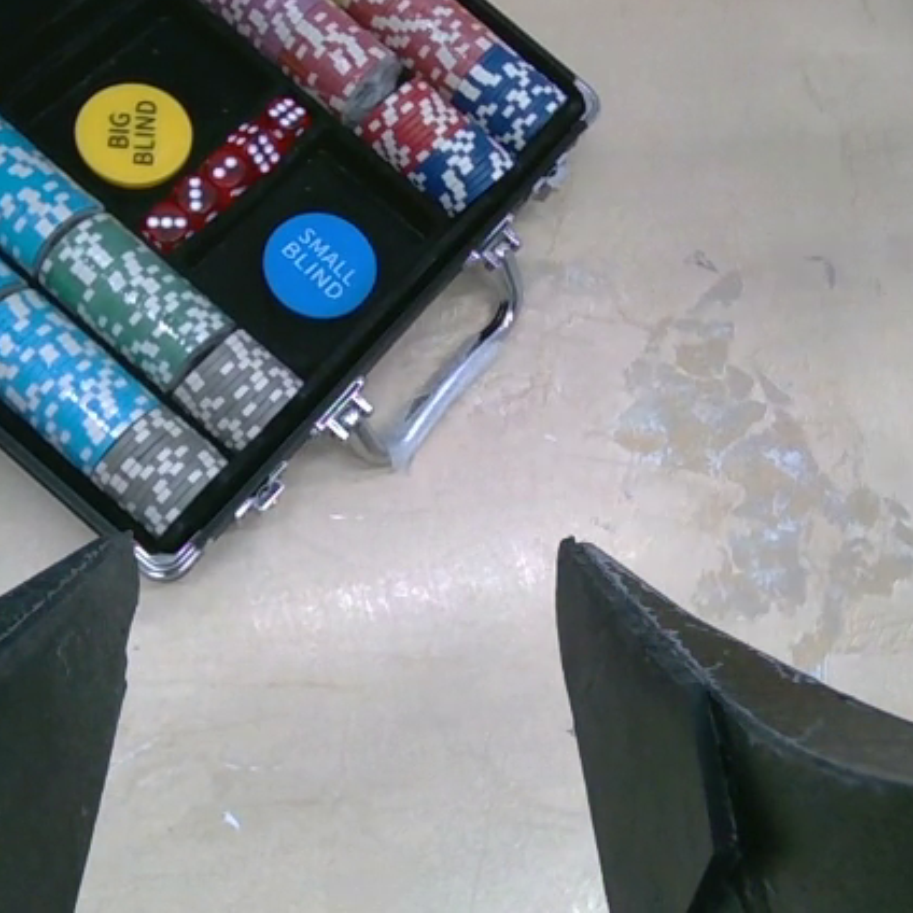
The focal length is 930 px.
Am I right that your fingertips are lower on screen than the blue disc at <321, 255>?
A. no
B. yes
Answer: B.
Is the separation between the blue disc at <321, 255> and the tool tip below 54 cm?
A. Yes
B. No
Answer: A.
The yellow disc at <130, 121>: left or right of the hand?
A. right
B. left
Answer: B.
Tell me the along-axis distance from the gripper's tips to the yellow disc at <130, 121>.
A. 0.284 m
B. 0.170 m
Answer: A.
